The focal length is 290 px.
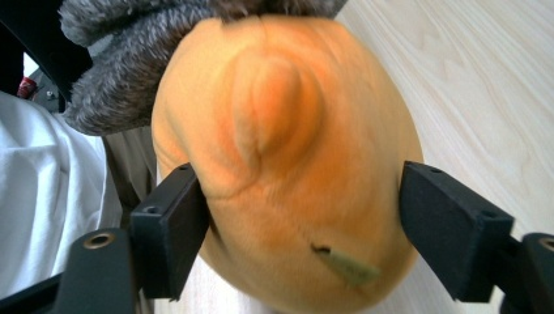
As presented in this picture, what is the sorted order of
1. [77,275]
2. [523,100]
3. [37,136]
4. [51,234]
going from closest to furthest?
[77,275]
[523,100]
[51,234]
[37,136]

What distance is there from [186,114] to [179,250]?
3.6 cm

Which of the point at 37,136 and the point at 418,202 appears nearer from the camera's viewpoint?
the point at 418,202

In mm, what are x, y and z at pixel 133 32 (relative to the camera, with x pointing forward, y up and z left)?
(124, 55, 63)

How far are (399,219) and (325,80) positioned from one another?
54 mm

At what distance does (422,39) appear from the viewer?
0.851 ft

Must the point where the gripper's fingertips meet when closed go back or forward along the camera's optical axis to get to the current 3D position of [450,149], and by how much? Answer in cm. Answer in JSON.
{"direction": "forward", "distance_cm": 8.6}

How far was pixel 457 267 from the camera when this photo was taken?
0.233 ft

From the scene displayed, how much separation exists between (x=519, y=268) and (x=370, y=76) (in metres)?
0.065

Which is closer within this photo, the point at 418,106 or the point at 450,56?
the point at 418,106

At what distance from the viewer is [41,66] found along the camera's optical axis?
431mm

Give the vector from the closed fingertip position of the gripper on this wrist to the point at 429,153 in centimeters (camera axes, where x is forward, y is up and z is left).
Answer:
(8.6, 0.9, -9.8)

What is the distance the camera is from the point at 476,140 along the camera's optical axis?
7.88 inches

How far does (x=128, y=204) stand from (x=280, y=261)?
29.6cm

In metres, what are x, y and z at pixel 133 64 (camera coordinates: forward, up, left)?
(0.128, 0.042, 0.065)

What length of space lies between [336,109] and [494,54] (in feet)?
0.814

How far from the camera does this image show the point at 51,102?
120.6cm

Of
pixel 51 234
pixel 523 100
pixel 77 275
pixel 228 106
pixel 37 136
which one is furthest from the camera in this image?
pixel 37 136

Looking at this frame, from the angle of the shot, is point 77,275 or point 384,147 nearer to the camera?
point 77,275

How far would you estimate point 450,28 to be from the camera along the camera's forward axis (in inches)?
10.42

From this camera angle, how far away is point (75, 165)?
11.05 inches

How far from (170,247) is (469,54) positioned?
0.285 meters

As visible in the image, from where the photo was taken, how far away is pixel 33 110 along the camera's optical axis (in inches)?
12.12

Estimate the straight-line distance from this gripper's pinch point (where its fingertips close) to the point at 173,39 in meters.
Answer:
0.077

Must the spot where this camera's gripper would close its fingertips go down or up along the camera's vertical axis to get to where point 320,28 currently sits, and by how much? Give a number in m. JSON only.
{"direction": "up", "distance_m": 0.048}

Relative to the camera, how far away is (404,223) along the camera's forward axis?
0.313 feet

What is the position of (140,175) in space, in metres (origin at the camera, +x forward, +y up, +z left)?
(0.328, -0.022, 0.158)
